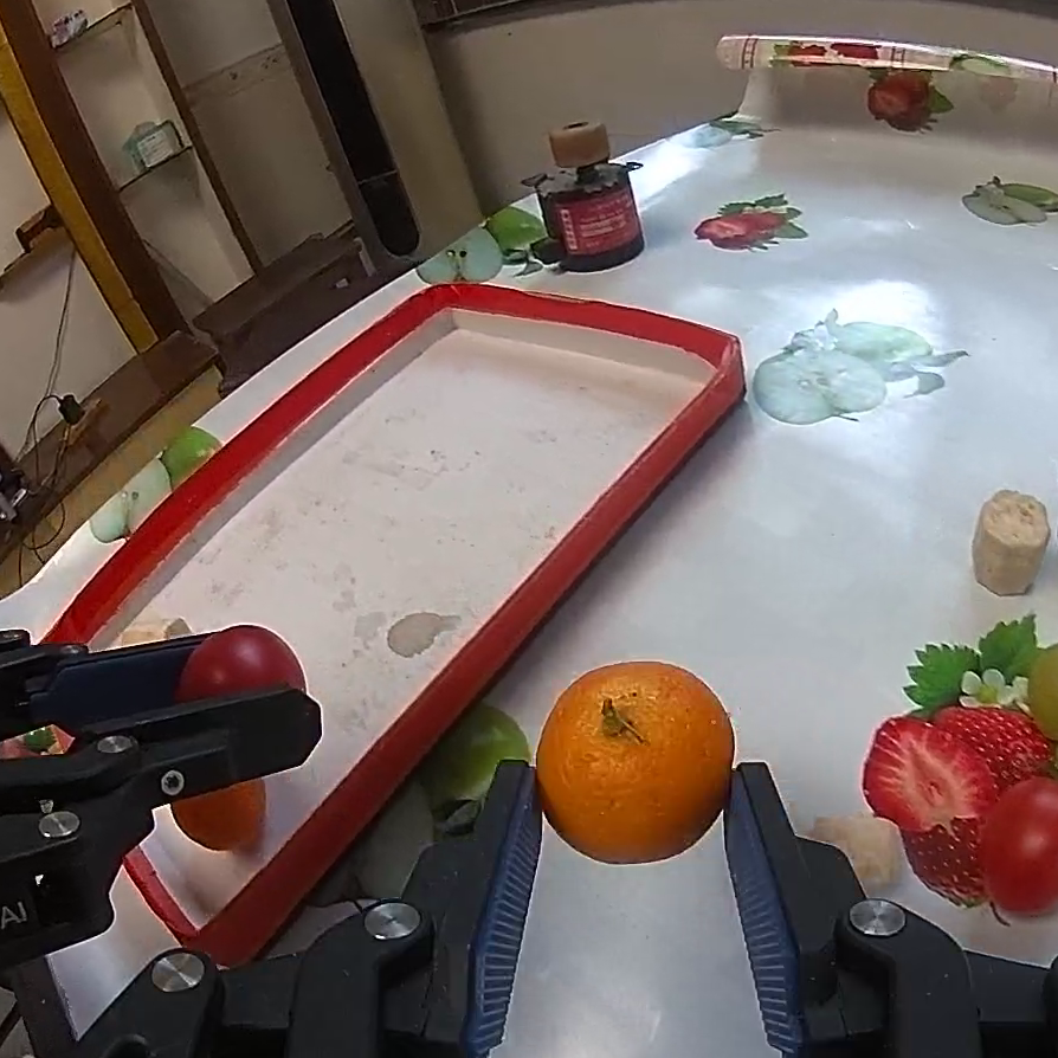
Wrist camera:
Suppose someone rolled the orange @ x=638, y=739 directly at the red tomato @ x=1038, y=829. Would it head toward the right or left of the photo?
right
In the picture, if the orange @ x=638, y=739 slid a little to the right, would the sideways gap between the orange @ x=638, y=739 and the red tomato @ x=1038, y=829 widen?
no
